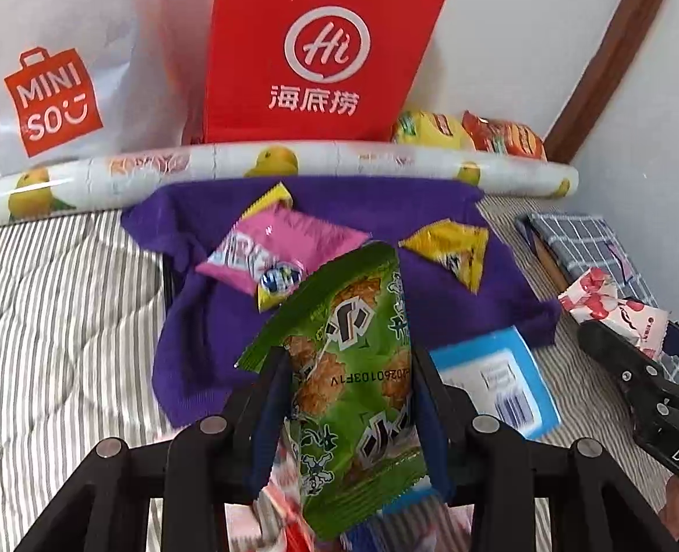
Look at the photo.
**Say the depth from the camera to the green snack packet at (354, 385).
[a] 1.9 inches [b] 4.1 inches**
[b]

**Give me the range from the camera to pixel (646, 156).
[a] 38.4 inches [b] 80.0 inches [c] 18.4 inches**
[c]

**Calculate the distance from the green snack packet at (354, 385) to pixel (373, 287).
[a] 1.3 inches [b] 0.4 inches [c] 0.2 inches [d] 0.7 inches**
[a]

